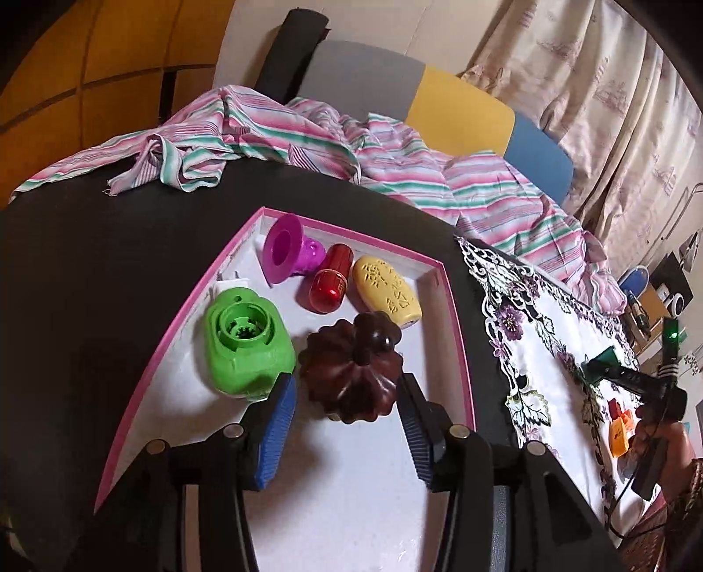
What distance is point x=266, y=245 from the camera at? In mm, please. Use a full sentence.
Point x=266, y=245 lies at roughly 217 mm from the camera.
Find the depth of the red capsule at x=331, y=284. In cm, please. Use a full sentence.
Seen from the camera, the red capsule at x=331, y=284 lies at a depth of 19.4 cm.
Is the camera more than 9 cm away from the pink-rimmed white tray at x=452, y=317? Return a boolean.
True
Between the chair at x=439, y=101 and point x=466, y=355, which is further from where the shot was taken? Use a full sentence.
In terms of distance to the camera, between point x=466, y=355 and the chair at x=439, y=101 the larger belongs to the chair at x=439, y=101.
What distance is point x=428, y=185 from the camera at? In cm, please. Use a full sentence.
From the viewpoint of this photo, point x=428, y=185 is 54.6 cm away.
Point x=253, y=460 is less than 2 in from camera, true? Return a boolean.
False
